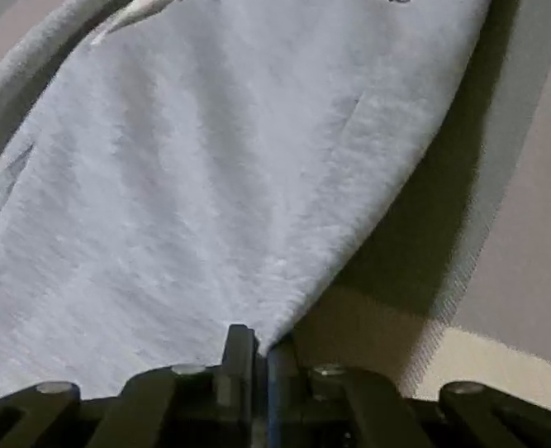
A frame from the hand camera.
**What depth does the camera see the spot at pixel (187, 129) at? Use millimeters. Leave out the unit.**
268

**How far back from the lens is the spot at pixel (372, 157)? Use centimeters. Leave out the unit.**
19.8

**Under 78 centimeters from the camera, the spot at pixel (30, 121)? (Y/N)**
Y.

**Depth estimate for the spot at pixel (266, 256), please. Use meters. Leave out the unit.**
0.204

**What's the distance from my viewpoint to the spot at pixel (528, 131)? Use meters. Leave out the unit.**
0.207

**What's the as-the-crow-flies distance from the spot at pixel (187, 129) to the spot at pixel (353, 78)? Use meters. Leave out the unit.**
0.080

